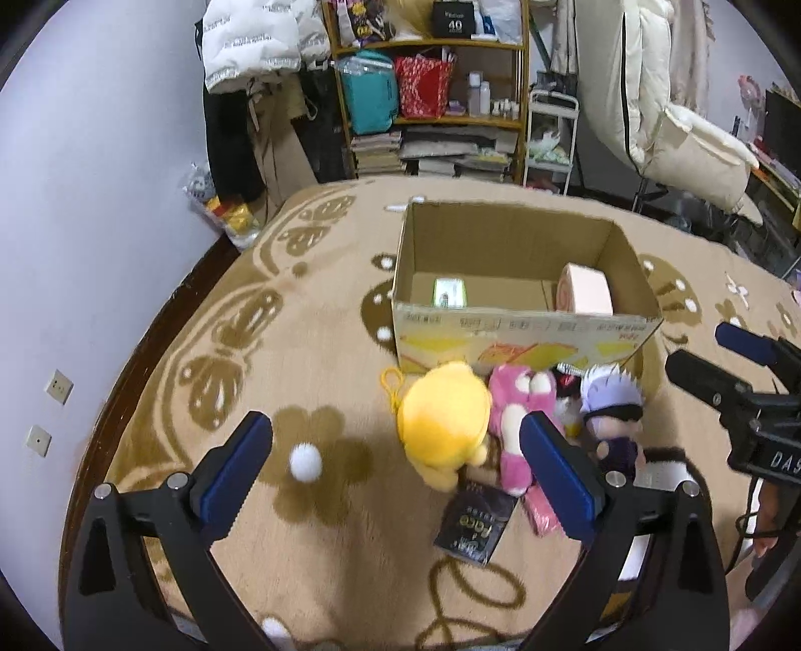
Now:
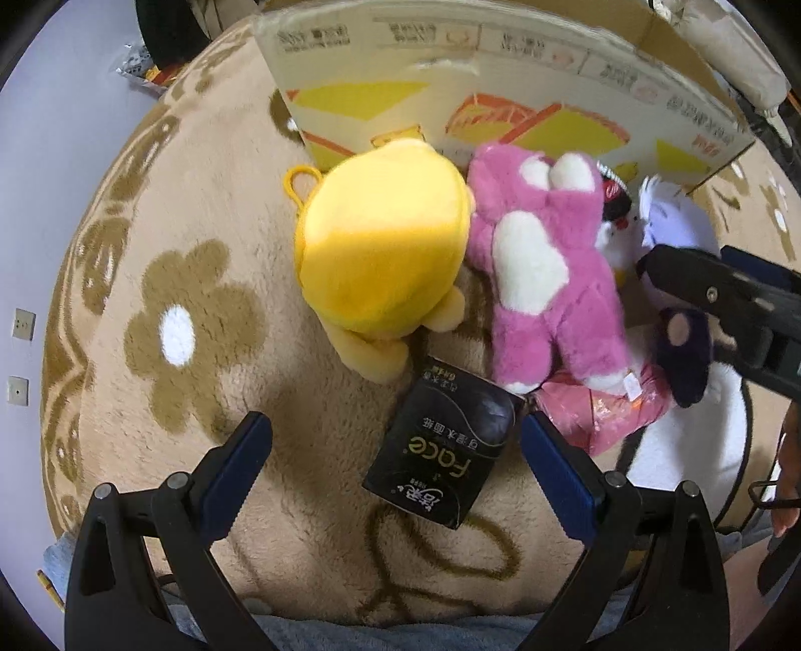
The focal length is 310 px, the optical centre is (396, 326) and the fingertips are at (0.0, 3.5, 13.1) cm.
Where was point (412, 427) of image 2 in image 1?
[460, 512]
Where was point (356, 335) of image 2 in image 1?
[432, 468]
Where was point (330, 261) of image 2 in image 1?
[420, 432]
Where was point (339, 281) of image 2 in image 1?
[425, 442]
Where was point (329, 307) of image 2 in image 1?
[417, 454]
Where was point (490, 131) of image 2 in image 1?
[501, 358]
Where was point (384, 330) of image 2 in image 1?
[447, 464]
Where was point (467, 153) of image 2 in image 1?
[489, 368]
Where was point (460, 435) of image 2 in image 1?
[486, 515]
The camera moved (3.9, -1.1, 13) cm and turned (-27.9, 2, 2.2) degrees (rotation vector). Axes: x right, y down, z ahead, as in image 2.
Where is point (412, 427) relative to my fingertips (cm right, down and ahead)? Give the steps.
Same point in image 1: (460, 512)
Lens distortion: too large to triangulate
Estimated depth: about 11.8 cm
Right of the camera: about 0.6 cm
Down from the camera: about 4.0 cm
Offset = (right, down, depth) - fingertips = (0.6, 4.0, 11.8) - (0.0, 3.5, 13.1) = (0.6, 0.5, -1.3) cm
Between the fingers? yes
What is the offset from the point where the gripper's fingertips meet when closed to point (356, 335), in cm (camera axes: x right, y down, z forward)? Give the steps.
Same point in image 1: (432, 468)
Lens distortion: too large to triangulate
Estimated depth: about 12.2 cm
Right of the camera = (x - centre x) * depth / focal length = (356 - 396) * 12.2 / 310 = -1.6 cm
Down from the camera = (y - centre y) * depth / focal length = (335 - 326) * 12.2 / 310 = 0.4 cm
Offset = (right, down, depth) - fingertips = (-1.6, 0.4, 12.2) - (0.0, 3.5, 13.1) = (-1.6, -3.1, -0.9) cm
Between the fingers? no
